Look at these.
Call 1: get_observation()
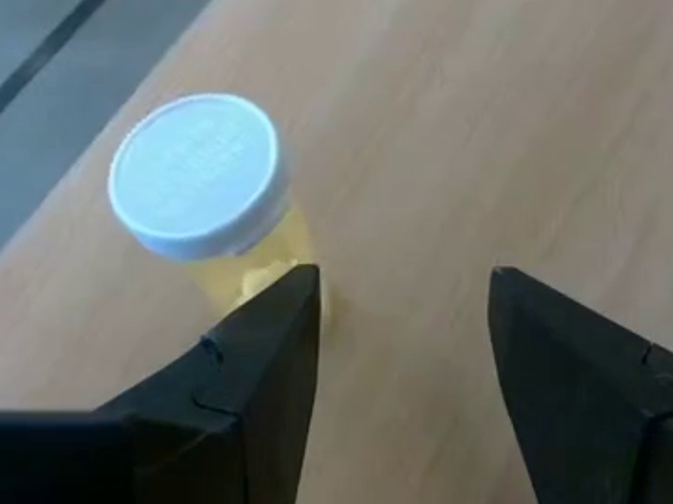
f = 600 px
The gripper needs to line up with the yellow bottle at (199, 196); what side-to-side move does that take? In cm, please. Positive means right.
-3
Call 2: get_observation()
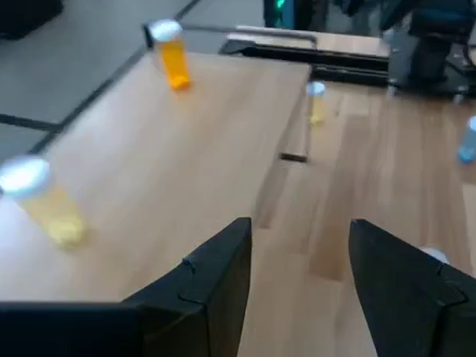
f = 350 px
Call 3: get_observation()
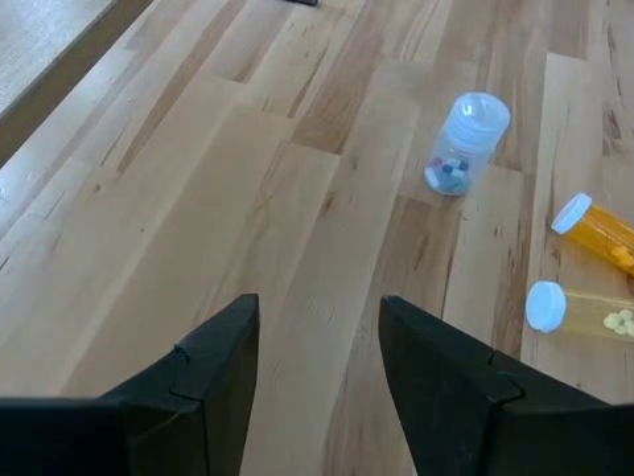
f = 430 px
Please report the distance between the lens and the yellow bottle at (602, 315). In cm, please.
24
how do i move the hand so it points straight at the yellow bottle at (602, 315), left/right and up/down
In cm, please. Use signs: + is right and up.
+17, -6
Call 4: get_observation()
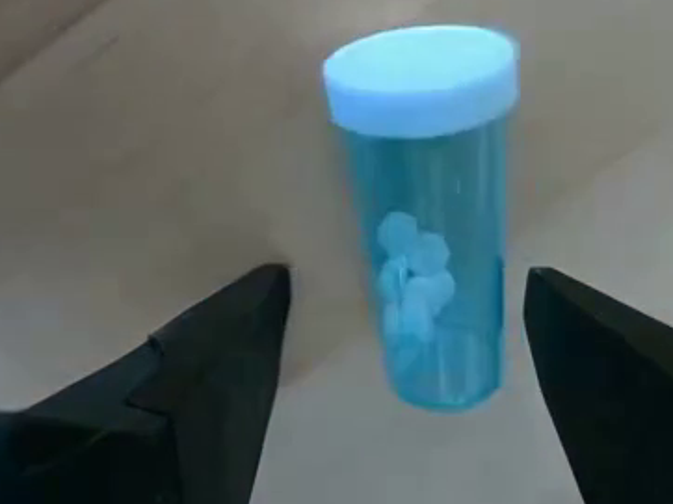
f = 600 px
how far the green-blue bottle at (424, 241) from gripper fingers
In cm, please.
1
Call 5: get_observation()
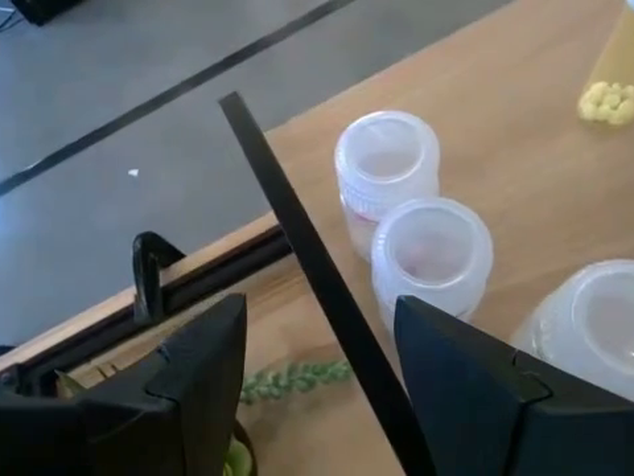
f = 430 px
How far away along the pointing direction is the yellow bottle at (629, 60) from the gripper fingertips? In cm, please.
7
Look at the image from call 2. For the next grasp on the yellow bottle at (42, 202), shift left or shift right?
left
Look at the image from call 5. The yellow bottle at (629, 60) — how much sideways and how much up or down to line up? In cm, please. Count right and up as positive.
+11, +6
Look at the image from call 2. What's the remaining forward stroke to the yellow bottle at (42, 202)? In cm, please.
9
